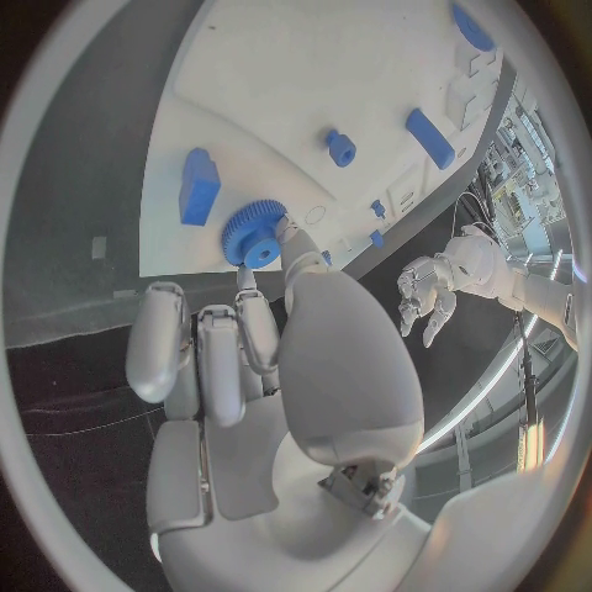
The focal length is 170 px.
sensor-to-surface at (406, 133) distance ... 8.6 cm
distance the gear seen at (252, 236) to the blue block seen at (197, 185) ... 6.2 cm
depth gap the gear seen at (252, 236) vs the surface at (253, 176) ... 2.3 cm
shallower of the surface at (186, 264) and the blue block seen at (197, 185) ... The blue block seen at (197, 185)
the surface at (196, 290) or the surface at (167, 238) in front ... The surface at (167, 238)
